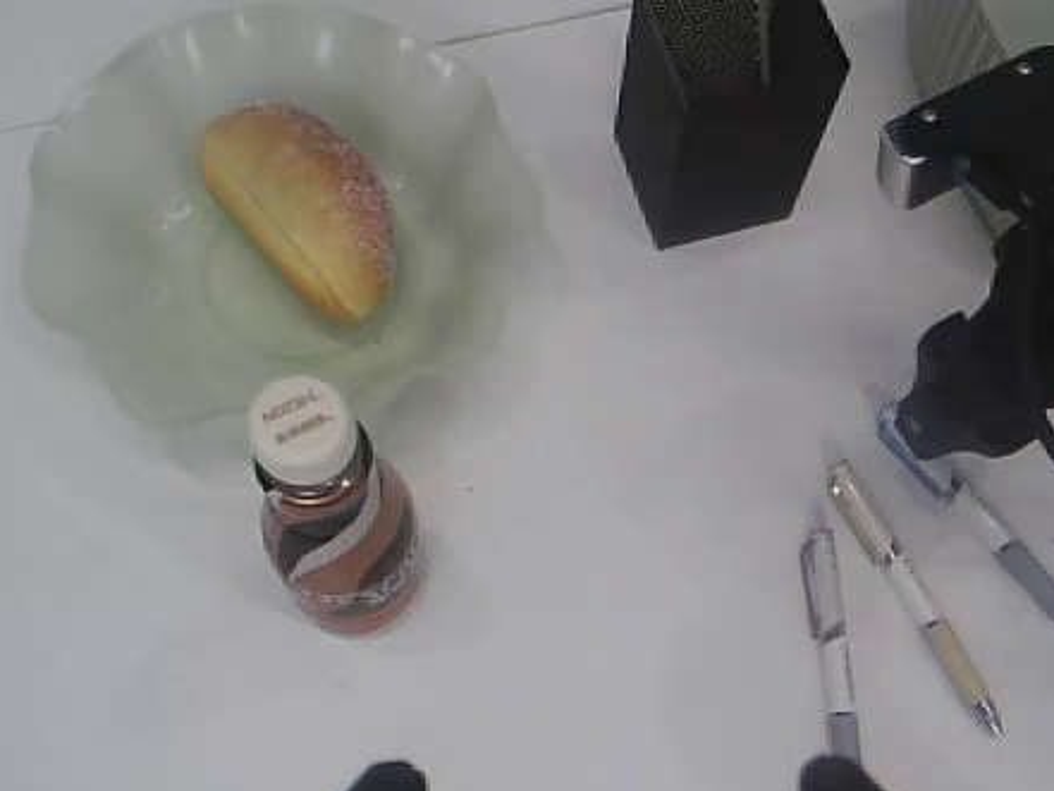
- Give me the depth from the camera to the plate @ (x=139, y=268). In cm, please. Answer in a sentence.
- The plate @ (x=139, y=268) sits 53.7 cm from the camera.
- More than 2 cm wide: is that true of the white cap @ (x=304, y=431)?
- yes
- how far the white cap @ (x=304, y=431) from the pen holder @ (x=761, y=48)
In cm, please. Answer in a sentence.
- Between the white cap @ (x=304, y=431) and the pen holder @ (x=761, y=48), the distance is 30.2 cm.
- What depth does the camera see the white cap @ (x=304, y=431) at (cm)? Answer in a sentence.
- The white cap @ (x=304, y=431) has a depth from the camera of 36.0 cm.
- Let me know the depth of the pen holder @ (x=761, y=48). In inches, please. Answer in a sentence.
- The camera sees the pen holder @ (x=761, y=48) at a depth of 20.9 in.
